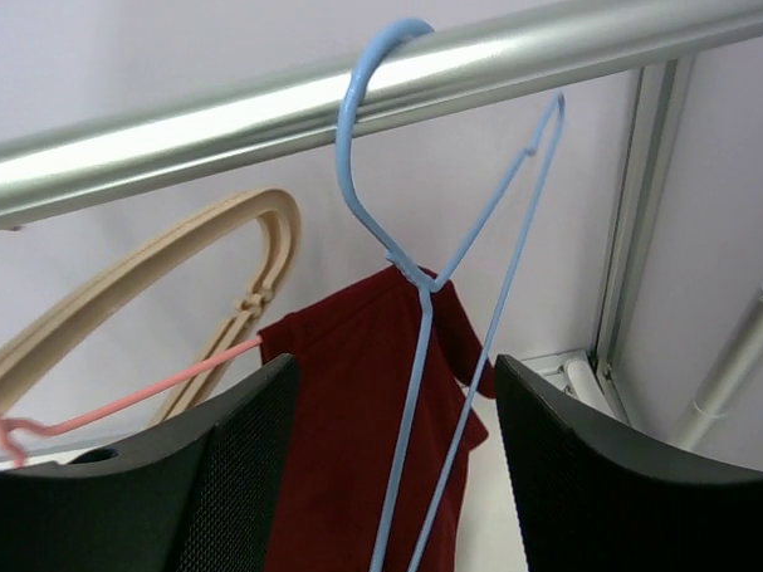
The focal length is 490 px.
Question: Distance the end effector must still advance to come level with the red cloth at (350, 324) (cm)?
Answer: 9.7

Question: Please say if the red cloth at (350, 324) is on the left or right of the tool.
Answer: left

